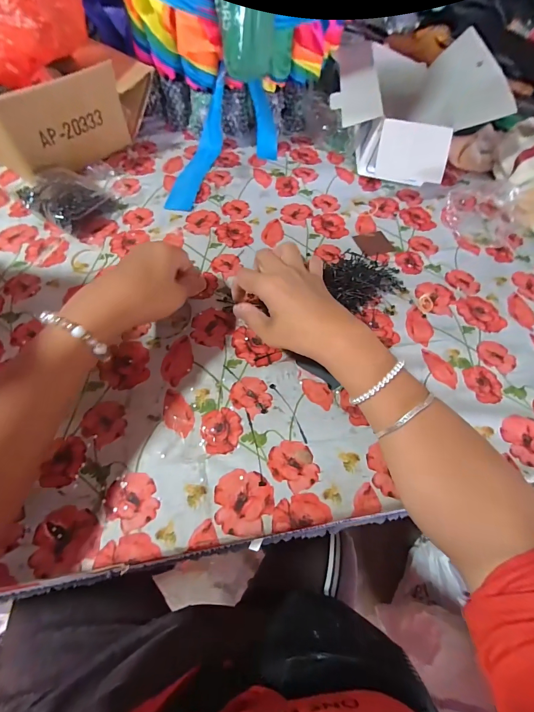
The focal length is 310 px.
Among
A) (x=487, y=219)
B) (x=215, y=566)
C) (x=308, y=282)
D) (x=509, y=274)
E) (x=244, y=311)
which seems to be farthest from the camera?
(x=215, y=566)

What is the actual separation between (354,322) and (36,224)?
1.381 ft

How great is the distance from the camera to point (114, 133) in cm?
45.9

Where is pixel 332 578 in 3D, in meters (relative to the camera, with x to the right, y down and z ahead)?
(0.094, 0.320, 0.441)

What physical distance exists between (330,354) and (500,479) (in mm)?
142

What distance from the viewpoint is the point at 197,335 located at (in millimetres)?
321

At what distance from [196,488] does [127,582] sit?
290mm

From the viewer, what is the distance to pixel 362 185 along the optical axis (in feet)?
1.56

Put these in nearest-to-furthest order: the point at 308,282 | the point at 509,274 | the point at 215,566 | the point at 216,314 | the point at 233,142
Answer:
the point at 308,282 < the point at 216,314 < the point at 509,274 < the point at 233,142 < the point at 215,566

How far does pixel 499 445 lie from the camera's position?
279 mm

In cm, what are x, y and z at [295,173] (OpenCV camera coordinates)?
(4.3, -27.9, 46.9)

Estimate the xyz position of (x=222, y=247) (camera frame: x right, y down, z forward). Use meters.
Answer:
(-0.057, -0.139, 0.392)

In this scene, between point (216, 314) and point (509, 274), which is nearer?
point (216, 314)

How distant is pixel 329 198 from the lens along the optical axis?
0.46m

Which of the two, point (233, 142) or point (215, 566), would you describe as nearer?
point (233, 142)

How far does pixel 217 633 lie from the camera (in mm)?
300

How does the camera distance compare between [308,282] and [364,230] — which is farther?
[364,230]

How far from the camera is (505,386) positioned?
1.017 feet

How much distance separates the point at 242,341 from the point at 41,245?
0.931 ft

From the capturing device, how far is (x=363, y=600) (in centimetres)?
77.3

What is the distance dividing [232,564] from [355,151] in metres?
0.98

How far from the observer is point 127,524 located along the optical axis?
234mm

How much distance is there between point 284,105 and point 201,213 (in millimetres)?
253
